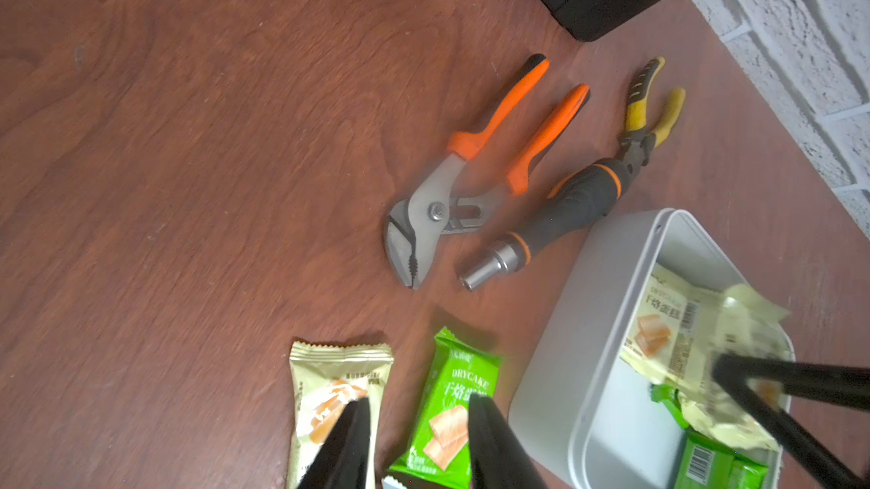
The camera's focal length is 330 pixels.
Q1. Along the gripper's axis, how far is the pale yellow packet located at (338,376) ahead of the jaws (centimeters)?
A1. Around 5.5 centimeters forward.

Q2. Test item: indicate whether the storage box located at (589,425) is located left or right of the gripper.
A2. It's right for the storage box located at (589,425).

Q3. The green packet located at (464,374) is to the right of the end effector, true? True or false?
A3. true

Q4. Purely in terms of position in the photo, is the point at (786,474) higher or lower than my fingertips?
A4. The point at (786,474) is lower in the photo.

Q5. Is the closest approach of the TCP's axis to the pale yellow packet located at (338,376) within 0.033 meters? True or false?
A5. false

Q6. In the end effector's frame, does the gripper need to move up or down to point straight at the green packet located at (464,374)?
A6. In the gripper's frame, pointing straight at the green packet located at (464,374) requires the gripper to move down.

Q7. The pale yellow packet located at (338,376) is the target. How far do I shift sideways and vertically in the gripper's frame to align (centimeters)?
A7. Move 4.3 centimeters to the left and 5.5 centimeters down.

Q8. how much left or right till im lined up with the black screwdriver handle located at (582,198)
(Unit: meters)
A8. 0.110 meters to the right or so.

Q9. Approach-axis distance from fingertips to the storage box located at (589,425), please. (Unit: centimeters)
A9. 4.9 centimeters along the approach axis.

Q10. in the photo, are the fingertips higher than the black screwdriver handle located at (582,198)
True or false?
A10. False.

